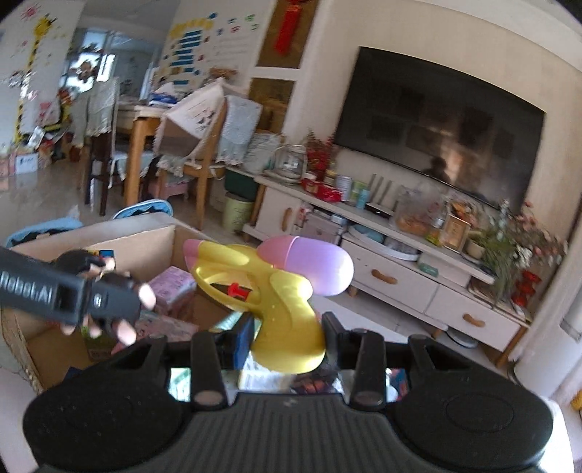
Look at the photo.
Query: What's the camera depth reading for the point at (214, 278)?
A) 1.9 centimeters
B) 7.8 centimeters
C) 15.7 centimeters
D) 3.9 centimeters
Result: C) 15.7 centimeters
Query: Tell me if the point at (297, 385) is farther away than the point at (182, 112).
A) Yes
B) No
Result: B) No
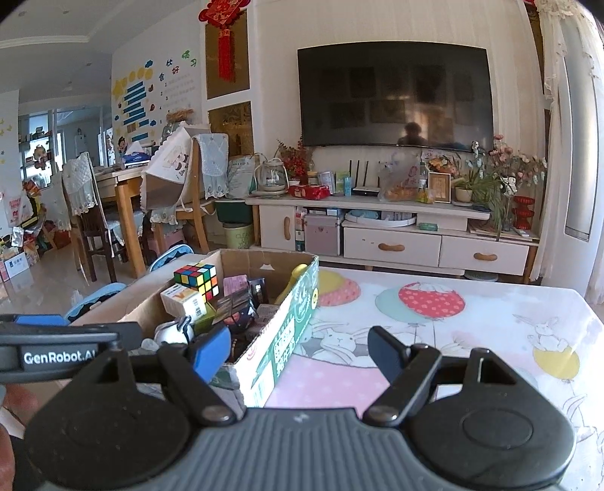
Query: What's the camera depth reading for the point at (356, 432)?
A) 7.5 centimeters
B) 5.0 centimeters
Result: B) 5.0 centimeters
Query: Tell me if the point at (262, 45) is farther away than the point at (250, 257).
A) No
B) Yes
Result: B) Yes
